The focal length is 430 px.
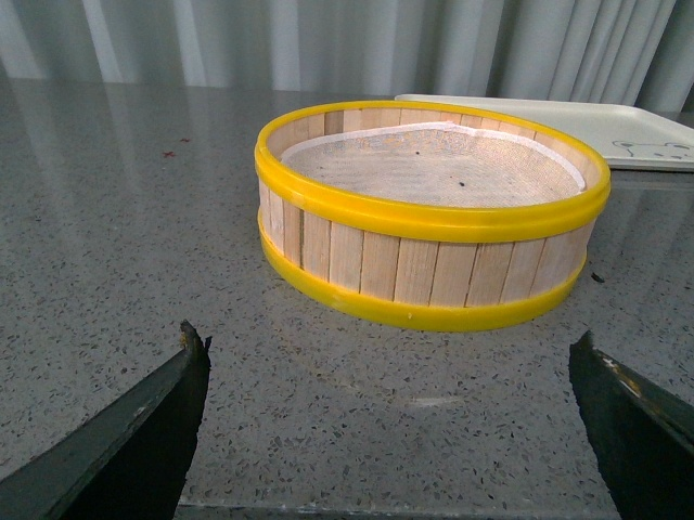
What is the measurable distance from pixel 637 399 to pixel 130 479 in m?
0.089

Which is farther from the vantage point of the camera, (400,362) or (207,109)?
(207,109)

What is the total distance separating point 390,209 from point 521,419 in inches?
4.12

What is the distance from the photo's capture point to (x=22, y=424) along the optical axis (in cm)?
16.6

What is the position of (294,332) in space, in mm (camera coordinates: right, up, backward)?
(-26, -33, -219)

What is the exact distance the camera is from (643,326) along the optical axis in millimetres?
235

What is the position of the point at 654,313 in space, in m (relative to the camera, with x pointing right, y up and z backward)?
(0.175, -0.027, -0.244)

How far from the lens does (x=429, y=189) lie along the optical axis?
310 millimetres

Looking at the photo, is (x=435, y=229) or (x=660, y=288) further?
(x=660, y=288)

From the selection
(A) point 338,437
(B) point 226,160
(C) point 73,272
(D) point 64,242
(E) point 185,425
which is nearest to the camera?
(E) point 185,425

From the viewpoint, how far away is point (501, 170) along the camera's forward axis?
34.3cm

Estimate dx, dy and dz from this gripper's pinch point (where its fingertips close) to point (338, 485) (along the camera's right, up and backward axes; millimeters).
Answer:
(-12, -56, -50)

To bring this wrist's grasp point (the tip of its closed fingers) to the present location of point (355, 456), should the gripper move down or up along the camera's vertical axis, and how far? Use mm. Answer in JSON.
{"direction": "down", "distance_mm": 50}

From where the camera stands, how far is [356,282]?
0.221 m

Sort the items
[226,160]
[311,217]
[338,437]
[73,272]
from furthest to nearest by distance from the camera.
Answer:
1. [226,160]
2. [73,272]
3. [311,217]
4. [338,437]

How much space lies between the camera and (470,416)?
0.587 ft

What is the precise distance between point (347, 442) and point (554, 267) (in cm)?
13.7

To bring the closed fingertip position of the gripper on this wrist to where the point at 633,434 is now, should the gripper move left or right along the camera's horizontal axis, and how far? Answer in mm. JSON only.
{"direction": "right", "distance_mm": 45}

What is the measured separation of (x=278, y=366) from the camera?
0.198 meters

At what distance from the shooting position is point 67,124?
0.509 m

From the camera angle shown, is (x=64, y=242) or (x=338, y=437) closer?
(x=338, y=437)

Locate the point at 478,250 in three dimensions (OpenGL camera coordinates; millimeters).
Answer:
(60, 7, -198)

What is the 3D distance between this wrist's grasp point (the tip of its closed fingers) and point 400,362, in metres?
0.107

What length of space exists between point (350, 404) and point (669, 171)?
47.5 cm

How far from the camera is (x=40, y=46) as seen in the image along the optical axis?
2.253 ft

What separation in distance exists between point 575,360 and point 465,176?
0.843ft

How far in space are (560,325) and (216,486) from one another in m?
0.186
